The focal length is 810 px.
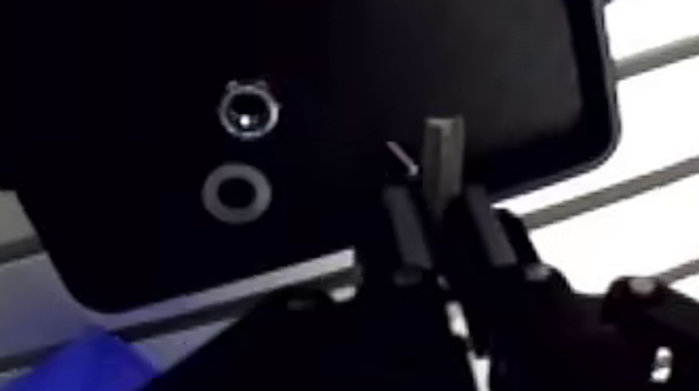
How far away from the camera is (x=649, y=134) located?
287mm

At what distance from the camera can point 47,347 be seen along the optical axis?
308 millimetres

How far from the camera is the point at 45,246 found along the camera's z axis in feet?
0.88

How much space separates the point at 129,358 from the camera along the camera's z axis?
0.30 meters

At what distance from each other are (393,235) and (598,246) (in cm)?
17.5

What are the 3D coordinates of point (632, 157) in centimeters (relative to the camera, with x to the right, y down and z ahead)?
(10.6, -1.3, 29.1)

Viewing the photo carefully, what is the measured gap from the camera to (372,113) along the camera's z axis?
0.866 ft

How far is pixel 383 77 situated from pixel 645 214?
0.12 metres

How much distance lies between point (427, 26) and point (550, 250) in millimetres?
106

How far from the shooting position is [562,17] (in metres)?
0.26

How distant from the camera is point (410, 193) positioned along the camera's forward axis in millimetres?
176

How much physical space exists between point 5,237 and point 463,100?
17.2cm

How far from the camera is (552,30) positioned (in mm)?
256

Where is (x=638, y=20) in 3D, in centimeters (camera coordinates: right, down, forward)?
(10.1, -5.9, 26.4)

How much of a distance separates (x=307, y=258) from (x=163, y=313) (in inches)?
2.49

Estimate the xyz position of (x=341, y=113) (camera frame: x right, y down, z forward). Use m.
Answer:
(-0.003, -0.027, 0.263)

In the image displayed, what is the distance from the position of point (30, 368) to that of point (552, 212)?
0.22 meters

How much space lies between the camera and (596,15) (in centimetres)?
24.5

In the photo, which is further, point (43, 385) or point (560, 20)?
point (43, 385)

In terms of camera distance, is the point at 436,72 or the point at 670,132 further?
the point at 670,132

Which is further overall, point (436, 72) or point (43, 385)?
point (43, 385)
